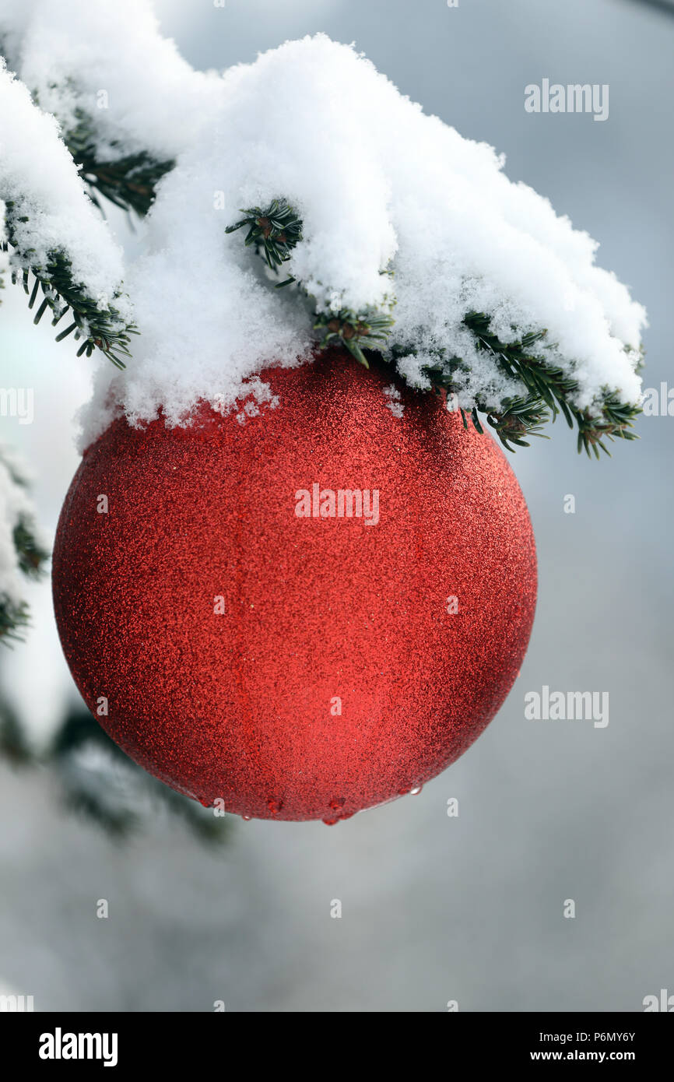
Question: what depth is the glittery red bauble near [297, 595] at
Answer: It's about 201 mm away.

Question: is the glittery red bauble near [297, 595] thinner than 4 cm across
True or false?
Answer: false

